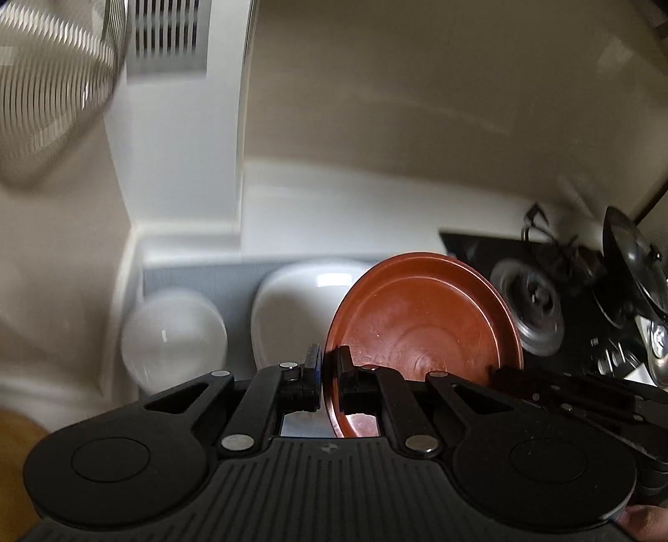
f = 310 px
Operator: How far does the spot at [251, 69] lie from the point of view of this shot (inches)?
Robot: The spot at [251, 69] sits about 13.9 inches away.
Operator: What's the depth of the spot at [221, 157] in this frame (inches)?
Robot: Depth: 12.6 inches.
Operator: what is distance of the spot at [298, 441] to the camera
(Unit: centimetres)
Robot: 6.2 centimetres from the camera.
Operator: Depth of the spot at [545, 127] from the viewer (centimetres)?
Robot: The camera is 48.7 centimetres from the spot at [545, 127].
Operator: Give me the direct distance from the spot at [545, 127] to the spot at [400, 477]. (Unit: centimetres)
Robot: Approximately 71.5 centimetres.
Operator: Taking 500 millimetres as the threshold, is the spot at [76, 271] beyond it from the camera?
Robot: no
